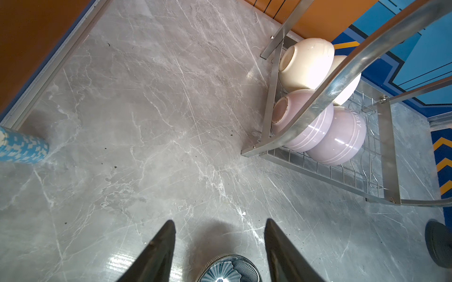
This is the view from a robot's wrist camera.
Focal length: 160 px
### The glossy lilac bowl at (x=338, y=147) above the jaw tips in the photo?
yes

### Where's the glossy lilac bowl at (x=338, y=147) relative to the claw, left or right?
right

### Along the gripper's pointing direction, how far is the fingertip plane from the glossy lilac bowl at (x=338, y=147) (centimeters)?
17.4

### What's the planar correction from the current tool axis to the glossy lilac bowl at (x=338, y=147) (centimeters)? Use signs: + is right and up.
20.1, -4.7

